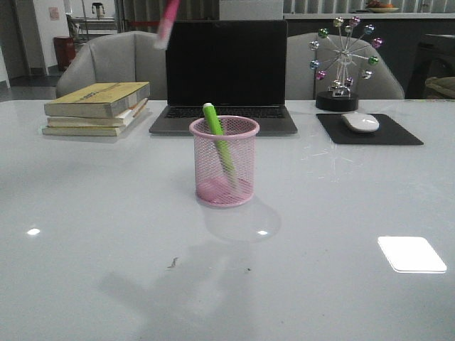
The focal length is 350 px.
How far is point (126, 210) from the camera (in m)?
0.453
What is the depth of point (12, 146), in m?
0.667
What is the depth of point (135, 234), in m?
0.406
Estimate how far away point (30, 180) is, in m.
0.534
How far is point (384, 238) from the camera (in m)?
0.394
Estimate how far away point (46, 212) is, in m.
0.451
